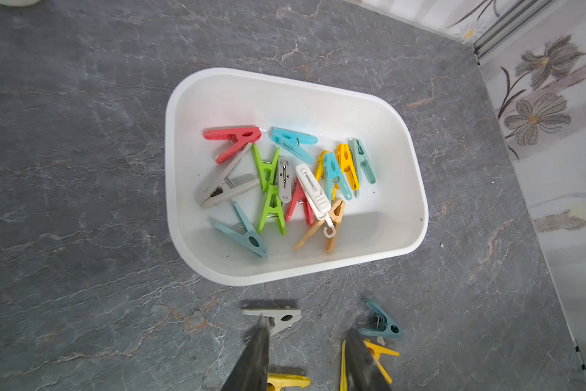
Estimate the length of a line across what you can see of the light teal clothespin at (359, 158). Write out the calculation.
True size: about 5.6 cm
Endpoints: (352, 138), (368, 181)
Size in the image = sqrt((368 - 352)^2 + (181 - 138)^2) = 46 px
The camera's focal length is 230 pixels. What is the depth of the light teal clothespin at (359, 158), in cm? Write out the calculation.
Distance from the camera = focal length * true size / size in the image = 230 * 5.6 / 46 = 28.0 cm
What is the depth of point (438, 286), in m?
0.318
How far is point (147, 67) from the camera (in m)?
0.229
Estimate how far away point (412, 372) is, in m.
0.271
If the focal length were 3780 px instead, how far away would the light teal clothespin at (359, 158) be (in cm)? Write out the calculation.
Distance from the camera = focal length * true size / size in the image = 3780 * 5.6 / 46 = 460.2 cm
